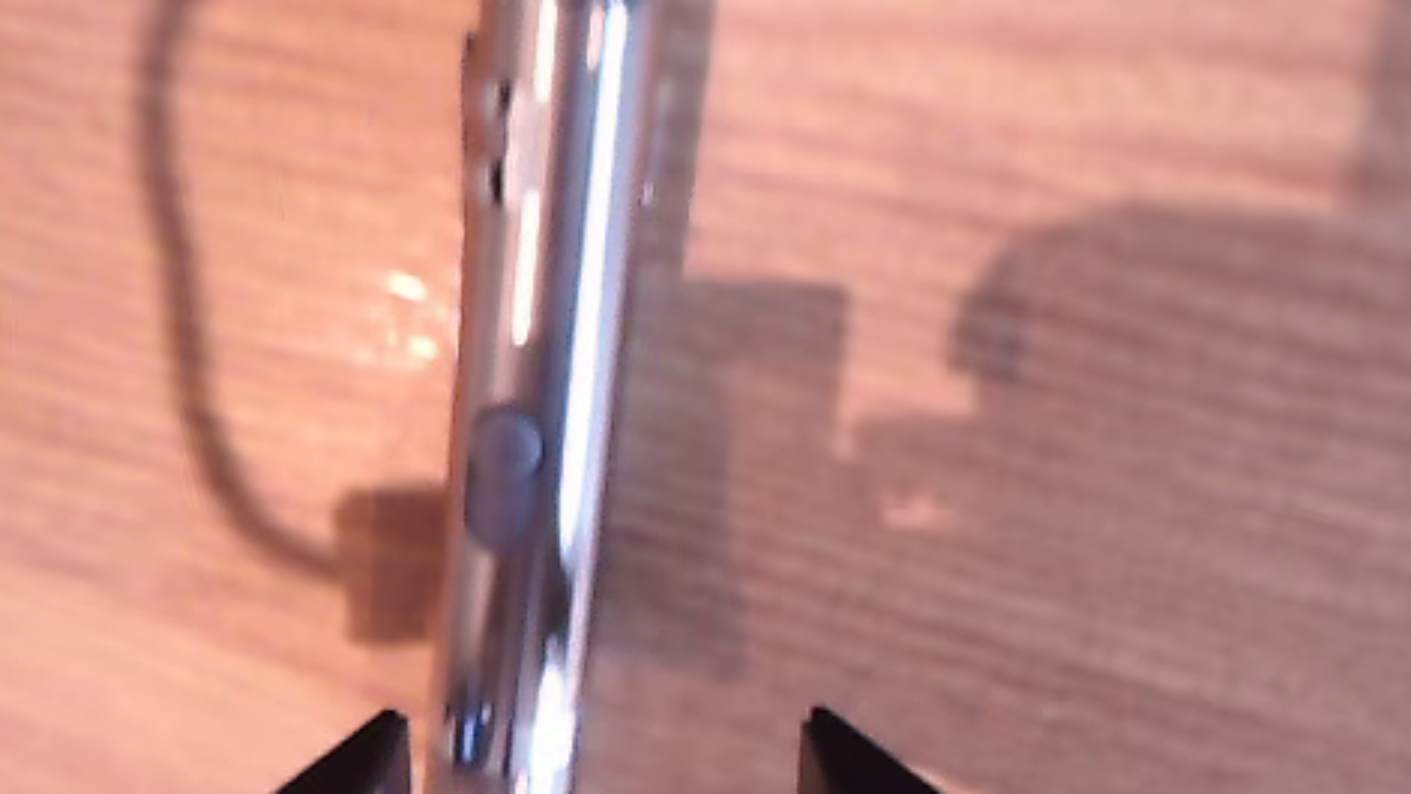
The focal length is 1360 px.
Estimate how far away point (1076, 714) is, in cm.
14.0
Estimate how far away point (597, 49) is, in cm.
11.8
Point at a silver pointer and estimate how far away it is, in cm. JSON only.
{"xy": [549, 343], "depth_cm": 12.5}
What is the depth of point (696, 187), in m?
0.132
